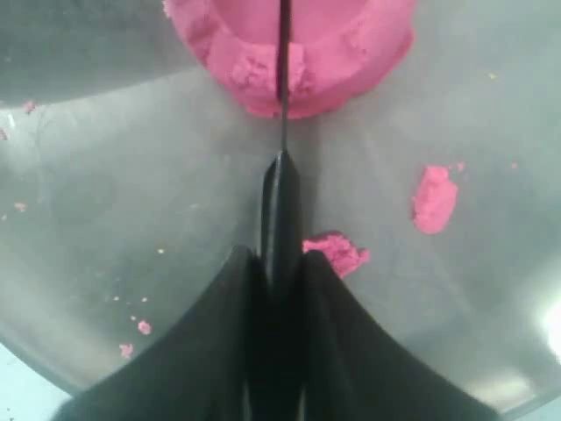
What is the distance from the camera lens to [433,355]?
0.139m

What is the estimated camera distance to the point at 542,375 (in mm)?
139

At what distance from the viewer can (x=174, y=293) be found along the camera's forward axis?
138mm

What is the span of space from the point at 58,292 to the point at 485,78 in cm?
14.9

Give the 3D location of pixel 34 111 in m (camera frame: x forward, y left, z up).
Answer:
(0.135, 0.076, 0.024)

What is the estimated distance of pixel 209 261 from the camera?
5.43 inches

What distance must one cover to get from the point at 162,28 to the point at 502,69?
0.343ft

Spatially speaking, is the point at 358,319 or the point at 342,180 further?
the point at 342,180

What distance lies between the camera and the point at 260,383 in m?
0.104

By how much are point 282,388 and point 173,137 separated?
7.9 cm

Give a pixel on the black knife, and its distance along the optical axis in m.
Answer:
(280,206), 0.117 m

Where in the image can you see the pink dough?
(333, 61)

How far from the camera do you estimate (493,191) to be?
0.136 metres

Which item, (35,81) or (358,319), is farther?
(35,81)

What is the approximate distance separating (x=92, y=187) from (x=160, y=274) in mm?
35

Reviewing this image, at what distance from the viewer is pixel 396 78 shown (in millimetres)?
134

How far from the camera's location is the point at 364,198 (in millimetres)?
137

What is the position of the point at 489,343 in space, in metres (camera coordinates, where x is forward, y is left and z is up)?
(0.139, -0.067, -0.049)
